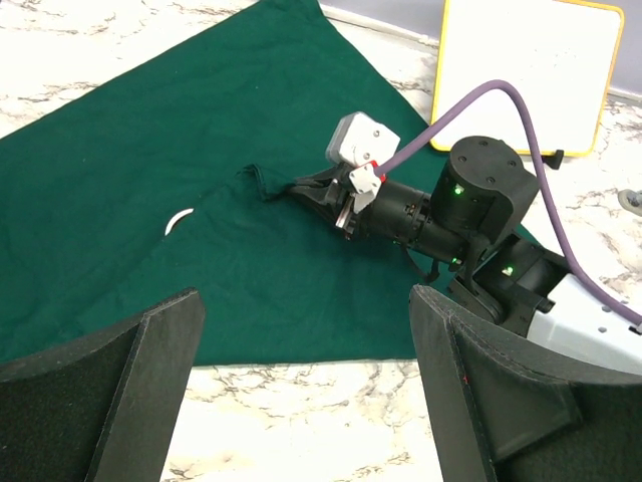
Of point [351, 409] and point [460, 460], which lies nearer to the camera?
Options: point [460, 460] | point [351, 409]
=> point [460, 460]
What is the depth value of point [399, 340]?
Options: 0.306 meters | 0.639 meters | 0.443 meters | 0.212 meters
=> 0.443 meters
Please compute the straight-line distance between point [469, 344] and point [399, 340].
Options: 0.365 meters | 0.170 meters
=> 0.365 meters
Distance from camera to point [258, 434]: does it exceed 0.55 meters?
Options: Yes | No
=> No
